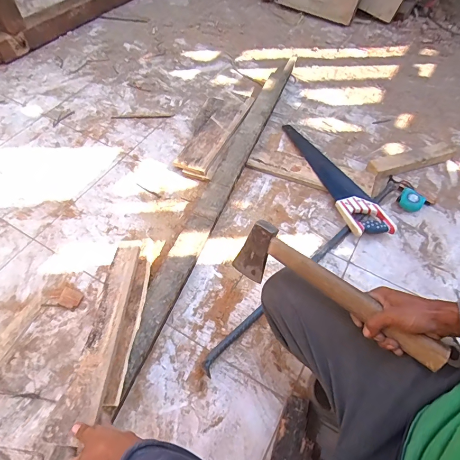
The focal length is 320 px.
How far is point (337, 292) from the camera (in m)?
0.50
